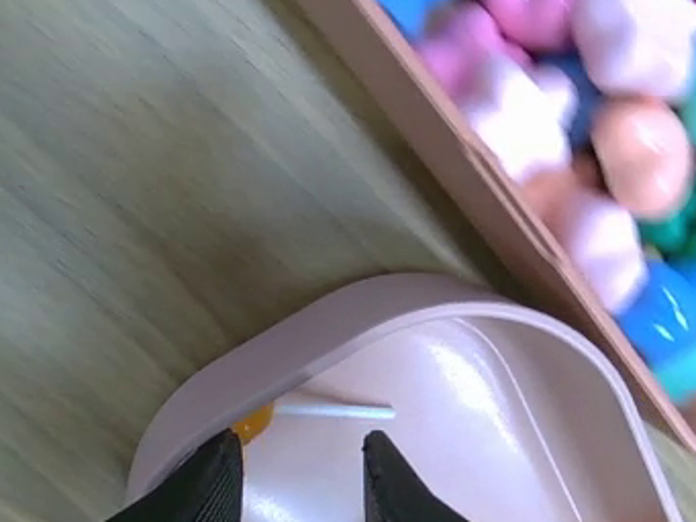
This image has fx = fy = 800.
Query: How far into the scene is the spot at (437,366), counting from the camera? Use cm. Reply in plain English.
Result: Along the camera's viewing axis, the spot at (437,366) is 18 centimetres out.
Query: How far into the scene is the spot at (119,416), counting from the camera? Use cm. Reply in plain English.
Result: Along the camera's viewing axis, the spot at (119,416) is 17 centimetres out.
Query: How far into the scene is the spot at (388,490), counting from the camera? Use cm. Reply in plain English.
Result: Along the camera's viewing axis, the spot at (388,490) is 11 centimetres out.
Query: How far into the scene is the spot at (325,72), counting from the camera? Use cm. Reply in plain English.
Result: Along the camera's viewing axis, the spot at (325,72) is 16 centimetres out.
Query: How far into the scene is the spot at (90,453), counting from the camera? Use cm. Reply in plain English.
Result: Along the camera's viewing axis, the spot at (90,453) is 17 centimetres out.
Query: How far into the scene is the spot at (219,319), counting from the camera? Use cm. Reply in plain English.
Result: Along the camera's viewing axis, the spot at (219,319) is 17 centimetres out.
